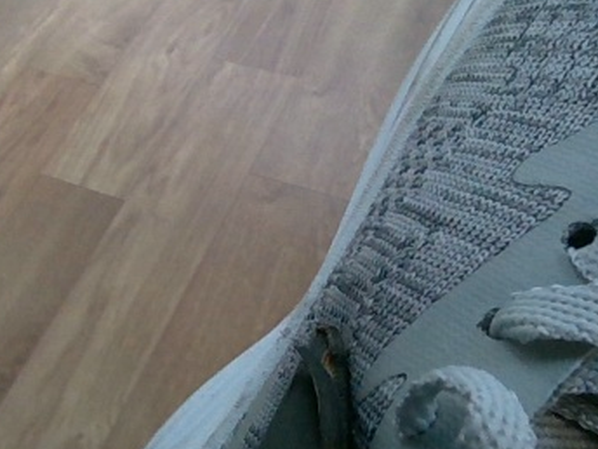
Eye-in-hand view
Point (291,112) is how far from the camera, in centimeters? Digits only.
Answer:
71.1
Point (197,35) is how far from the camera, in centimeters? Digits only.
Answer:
78.6
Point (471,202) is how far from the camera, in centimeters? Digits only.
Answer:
8.9
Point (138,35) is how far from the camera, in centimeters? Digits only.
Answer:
89.4
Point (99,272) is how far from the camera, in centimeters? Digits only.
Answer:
66.1
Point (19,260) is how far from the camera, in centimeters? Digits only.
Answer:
68.4
